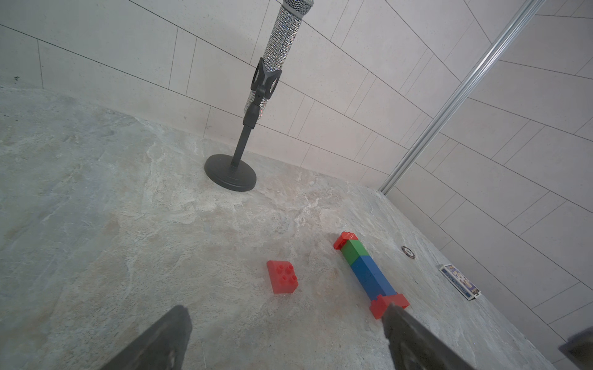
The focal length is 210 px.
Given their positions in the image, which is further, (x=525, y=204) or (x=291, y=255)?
(x=525, y=204)

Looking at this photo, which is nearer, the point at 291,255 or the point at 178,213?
the point at 178,213

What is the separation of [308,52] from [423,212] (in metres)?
0.676

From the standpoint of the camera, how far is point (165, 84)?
0.465m

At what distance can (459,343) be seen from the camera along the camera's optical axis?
1.232 feet

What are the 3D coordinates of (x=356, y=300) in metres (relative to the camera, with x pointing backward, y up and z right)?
(-0.340, -0.165, 0.112)

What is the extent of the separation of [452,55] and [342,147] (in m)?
0.414

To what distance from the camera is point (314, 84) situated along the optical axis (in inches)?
21.96

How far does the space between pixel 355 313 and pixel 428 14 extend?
0.701m

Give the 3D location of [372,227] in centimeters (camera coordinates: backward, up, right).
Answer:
(-59.0, -9.1, 24.0)

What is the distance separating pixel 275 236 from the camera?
0.373 meters

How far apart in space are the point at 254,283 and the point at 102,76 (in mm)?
500

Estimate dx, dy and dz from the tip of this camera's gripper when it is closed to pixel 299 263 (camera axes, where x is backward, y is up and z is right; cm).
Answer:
(-25.3, -5.9, 1.9)

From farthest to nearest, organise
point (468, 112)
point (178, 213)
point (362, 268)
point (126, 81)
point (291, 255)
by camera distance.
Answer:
point (468, 112), point (126, 81), point (362, 268), point (291, 255), point (178, 213)

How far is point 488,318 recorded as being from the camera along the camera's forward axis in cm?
50.6

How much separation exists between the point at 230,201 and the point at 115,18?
0.384 metres

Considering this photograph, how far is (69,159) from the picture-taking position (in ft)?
0.994

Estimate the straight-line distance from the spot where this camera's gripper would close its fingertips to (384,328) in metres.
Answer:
0.046

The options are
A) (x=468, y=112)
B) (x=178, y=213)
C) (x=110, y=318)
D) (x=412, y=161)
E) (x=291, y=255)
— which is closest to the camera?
(x=110, y=318)

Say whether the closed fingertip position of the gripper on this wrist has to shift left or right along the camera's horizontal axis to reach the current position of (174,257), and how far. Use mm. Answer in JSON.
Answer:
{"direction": "left", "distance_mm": 144}

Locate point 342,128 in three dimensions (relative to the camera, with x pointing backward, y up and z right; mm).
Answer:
(-670, 198, 174)

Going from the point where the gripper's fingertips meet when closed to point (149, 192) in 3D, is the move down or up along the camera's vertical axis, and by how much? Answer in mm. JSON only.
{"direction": "up", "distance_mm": 53}

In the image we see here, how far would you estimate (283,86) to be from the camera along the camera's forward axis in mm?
537

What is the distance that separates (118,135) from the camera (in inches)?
15.43

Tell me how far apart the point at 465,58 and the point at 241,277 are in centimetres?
89.4

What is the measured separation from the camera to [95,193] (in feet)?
0.917
